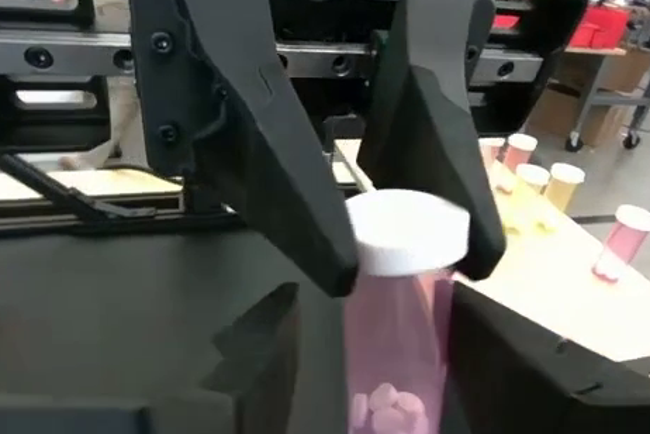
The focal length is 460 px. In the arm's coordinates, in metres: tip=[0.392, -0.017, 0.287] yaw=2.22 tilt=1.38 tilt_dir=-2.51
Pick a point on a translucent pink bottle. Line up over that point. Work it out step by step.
Translucent pink bottle: at (400, 338)
Spot straight below the gripper: (368, 298)
Gap right in the picture: about 0.005 m
Gap up in the picture: about -0.016 m
Picture right, in the arm's axes = (cos(yaw), sin(yaw)) = (cos(2.22), sin(2.22)) = (-0.605, 0.797)
Picture up, in the arm's axes = (-sin(yaw), cos(yaw)) = (-0.797, -0.605)
Move = gap right * picture right + gap up * picture up = 0.005 * (-0.605, 0.797) + (-0.016) * (-0.797, -0.605) = (0.010, 0.014) m
New position = tip + move = (0.392, -0.017) + (0.010, 0.014) = (0.402, -0.003) m
Distance to move = sqrt(0.010^2 + 0.014^2) = 0.017 m
Already lined up (within 0.02 m)? 0.017 < 0.02, so yes
